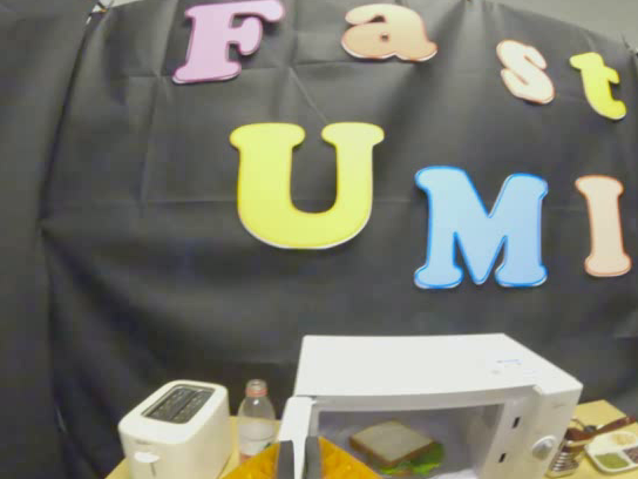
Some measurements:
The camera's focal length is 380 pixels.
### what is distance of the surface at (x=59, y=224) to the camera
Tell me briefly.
Depth: 746 mm.

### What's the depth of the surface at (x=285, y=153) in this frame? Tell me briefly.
About 851 mm from the camera.

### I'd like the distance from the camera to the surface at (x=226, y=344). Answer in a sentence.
It's roughly 787 mm from the lens.

